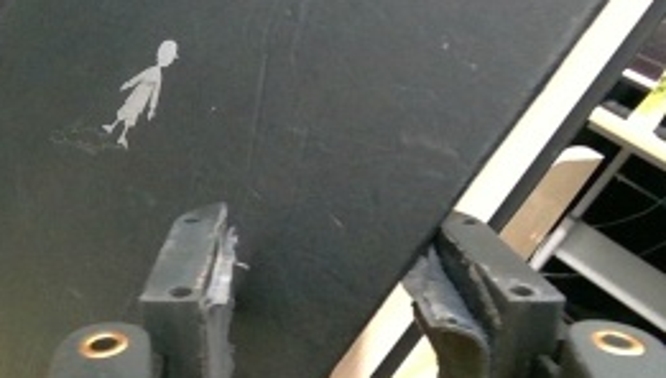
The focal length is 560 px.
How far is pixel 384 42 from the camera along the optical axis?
100mm

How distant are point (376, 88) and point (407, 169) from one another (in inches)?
0.62

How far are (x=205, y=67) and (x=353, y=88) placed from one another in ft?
0.130

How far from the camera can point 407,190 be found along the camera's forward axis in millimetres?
94

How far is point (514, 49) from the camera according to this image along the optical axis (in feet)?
0.300

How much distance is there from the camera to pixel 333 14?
106 mm

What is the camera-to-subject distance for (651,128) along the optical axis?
4.924 ft

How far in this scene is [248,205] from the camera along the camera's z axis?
10.7cm

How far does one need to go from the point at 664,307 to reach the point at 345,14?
2035 mm

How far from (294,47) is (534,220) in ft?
0.886

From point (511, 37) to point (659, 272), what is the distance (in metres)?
2.031

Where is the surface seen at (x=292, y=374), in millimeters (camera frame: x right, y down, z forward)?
(-7, 32, 95)

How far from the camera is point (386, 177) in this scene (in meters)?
0.095

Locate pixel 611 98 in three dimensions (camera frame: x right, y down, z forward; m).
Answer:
(0.850, -0.278, 1.811)

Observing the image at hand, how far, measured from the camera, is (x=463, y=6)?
96 millimetres

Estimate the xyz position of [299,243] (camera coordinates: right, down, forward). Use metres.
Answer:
(-0.006, 0.010, 0.099)

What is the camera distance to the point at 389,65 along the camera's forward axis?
3.89 inches
